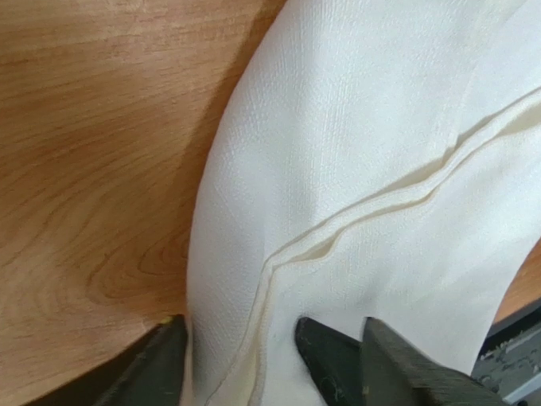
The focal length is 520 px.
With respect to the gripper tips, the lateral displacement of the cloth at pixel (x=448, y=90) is 5.8 centimeters to the right.
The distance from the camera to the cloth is 17.4 centimeters.
